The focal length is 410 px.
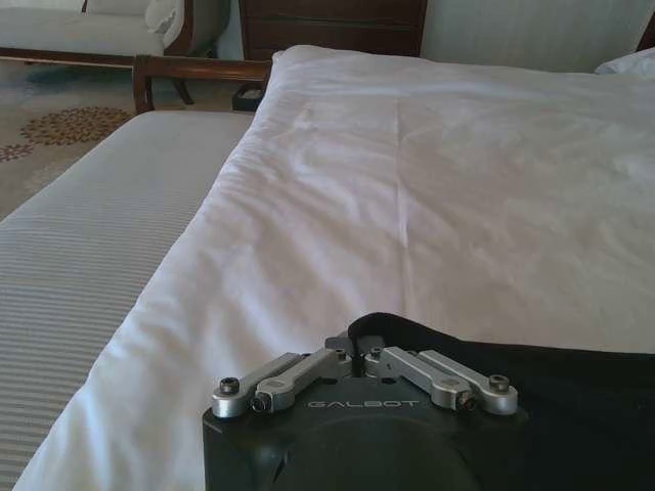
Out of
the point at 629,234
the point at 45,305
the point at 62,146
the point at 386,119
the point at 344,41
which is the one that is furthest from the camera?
the point at 344,41

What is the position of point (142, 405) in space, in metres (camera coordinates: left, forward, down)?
(0.154, 0.331, 0.128)

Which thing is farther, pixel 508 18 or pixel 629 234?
pixel 508 18

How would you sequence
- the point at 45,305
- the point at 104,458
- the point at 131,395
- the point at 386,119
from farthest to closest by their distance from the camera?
the point at 386,119, the point at 45,305, the point at 131,395, the point at 104,458

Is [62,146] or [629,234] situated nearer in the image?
[629,234]

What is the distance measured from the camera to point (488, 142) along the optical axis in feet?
2.416

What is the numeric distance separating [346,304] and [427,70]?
0.896 meters

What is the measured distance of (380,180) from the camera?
2.025ft

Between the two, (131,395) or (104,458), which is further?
(131,395)

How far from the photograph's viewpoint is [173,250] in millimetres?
505

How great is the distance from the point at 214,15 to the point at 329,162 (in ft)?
7.860

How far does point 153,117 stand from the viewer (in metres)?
1.258

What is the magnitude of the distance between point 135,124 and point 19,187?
3.079 feet

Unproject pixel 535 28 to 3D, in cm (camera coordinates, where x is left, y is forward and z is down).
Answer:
(-144.4, 278.5, -155.2)

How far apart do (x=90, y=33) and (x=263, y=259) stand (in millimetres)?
2802

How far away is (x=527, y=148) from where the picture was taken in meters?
0.725

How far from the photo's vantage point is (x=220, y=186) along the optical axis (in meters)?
0.628

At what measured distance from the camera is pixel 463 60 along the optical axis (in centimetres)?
295.6

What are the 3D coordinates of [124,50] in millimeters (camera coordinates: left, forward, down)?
(1277, 2501, -1251)

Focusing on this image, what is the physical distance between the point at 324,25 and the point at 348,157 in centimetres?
217.1

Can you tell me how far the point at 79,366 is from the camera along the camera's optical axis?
0.552 meters

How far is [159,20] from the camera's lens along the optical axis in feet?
8.040

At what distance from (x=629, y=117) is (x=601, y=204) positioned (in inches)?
17.18
